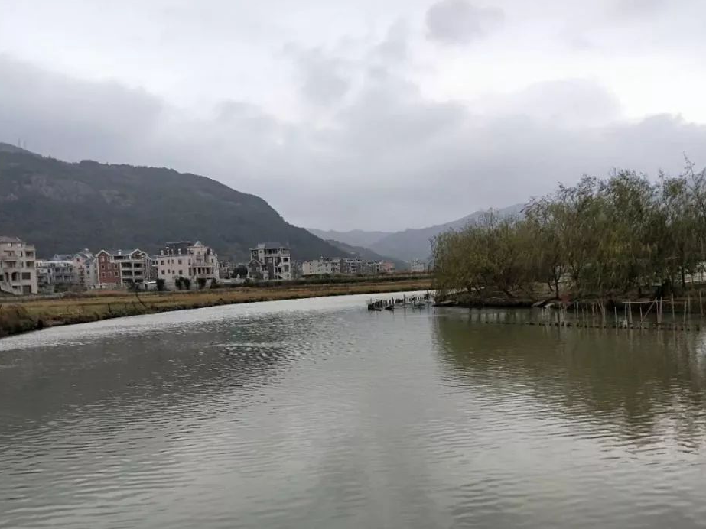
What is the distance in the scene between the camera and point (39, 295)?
69126 mm

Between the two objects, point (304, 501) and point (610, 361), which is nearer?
point (304, 501)

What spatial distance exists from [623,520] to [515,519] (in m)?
1.21

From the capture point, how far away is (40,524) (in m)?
7.52

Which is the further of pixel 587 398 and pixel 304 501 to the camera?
pixel 587 398

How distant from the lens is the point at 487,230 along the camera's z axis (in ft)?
155

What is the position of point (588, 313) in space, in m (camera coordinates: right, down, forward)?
(13.09, 2.76, 35.48)

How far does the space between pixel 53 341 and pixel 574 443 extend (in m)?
27.0

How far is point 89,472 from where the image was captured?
9.43 m

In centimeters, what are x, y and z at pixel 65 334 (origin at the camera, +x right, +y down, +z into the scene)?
(-1573, 383, 3385)

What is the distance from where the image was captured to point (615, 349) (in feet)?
70.3

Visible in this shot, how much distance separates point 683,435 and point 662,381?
5334 mm

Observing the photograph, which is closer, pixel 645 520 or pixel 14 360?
pixel 645 520

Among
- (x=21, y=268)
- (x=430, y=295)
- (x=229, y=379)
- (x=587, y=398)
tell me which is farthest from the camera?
(x=21, y=268)

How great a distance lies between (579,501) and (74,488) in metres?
6.83

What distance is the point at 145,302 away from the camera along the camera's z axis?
56.9 metres

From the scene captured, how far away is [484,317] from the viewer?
122ft

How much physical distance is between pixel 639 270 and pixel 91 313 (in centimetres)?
3579

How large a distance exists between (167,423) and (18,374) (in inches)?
394

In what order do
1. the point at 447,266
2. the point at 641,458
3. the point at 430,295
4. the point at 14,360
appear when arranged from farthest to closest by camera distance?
the point at 430,295 → the point at 447,266 → the point at 14,360 → the point at 641,458

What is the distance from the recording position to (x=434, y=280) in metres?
49.9

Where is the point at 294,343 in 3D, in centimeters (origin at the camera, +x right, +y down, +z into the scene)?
(-249, 334, 2639)

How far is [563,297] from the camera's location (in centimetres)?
4041
